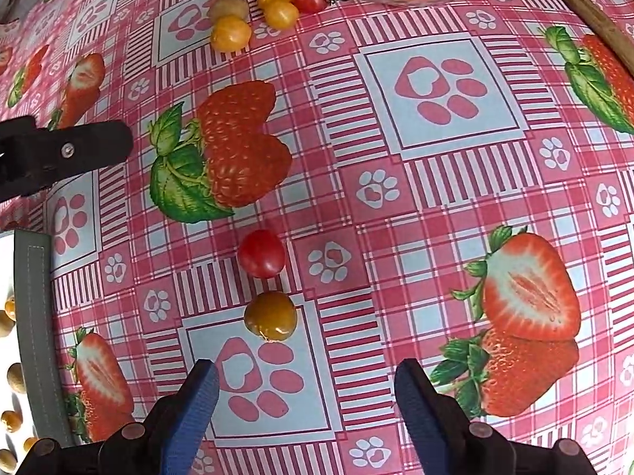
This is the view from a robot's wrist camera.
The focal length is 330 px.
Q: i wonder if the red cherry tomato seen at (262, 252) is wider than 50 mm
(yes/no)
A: no
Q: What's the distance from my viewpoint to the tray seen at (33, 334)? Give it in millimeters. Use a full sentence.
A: The depth of the tray seen at (33, 334) is 173 mm.
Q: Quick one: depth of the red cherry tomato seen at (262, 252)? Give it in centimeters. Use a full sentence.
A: The red cherry tomato seen at (262, 252) sits 13.8 cm from the camera.
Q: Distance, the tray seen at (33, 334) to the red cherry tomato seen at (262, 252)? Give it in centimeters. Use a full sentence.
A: The actual distance between the tray seen at (33, 334) and the red cherry tomato seen at (262, 252) is close to 18.5 cm.
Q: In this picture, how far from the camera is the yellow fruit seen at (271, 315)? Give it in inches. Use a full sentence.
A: The yellow fruit seen at (271, 315) has a depth from the camera of 5.4 in.
